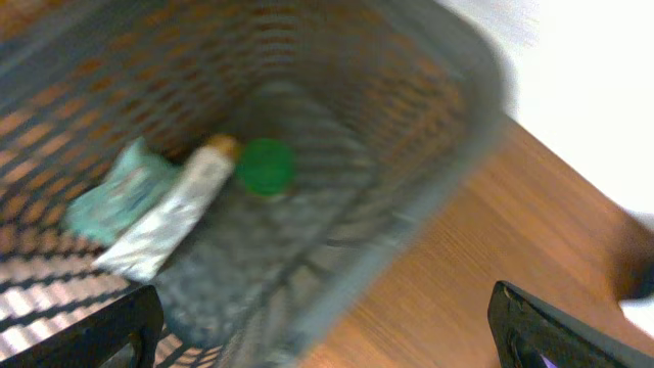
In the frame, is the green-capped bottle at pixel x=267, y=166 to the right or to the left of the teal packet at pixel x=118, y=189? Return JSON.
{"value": "right"}
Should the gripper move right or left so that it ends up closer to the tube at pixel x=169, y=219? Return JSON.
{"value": "left"}
